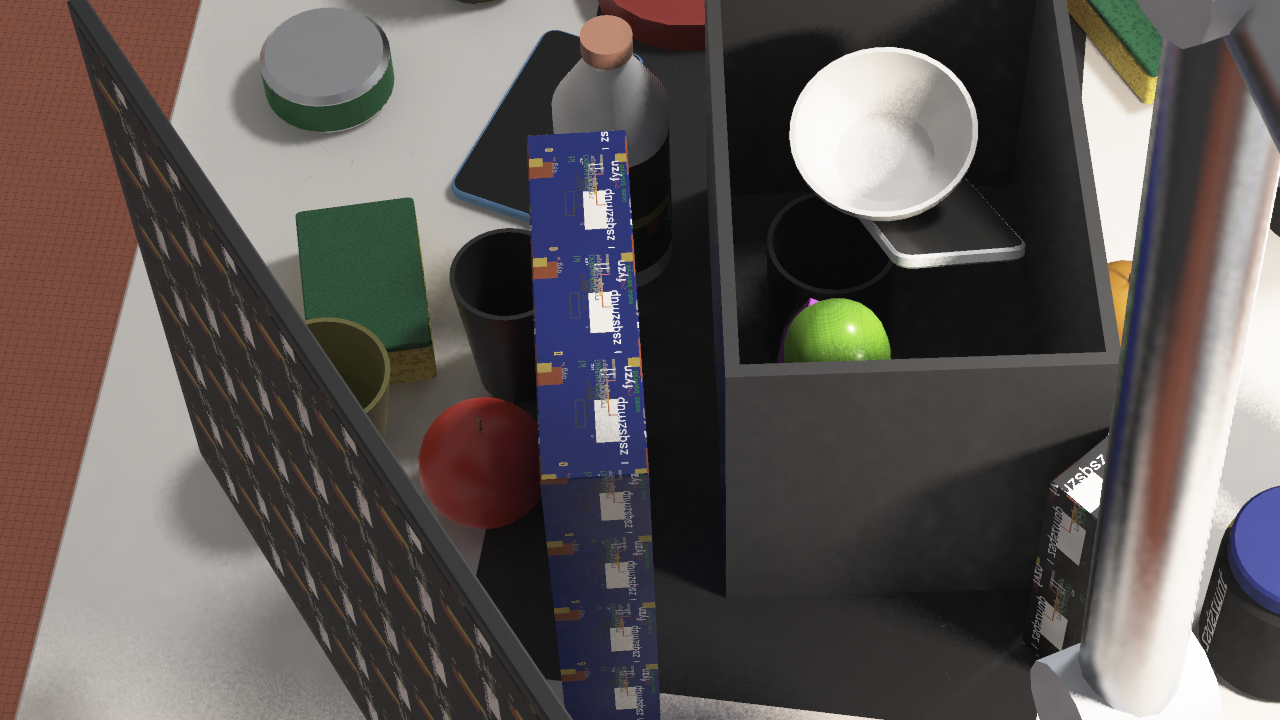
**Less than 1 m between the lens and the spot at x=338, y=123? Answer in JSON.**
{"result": false}

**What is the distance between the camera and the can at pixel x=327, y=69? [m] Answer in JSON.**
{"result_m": 1.72}

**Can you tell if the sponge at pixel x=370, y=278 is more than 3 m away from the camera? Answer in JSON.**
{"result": false}

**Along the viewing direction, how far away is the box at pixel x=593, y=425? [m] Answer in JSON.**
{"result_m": 1.26}

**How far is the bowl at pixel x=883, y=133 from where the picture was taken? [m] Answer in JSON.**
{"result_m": 1.53}

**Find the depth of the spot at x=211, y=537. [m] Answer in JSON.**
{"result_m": 1.55}

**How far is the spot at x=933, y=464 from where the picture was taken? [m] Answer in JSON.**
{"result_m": 1.41}

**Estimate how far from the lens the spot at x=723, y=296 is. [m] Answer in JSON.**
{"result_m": 1.37}

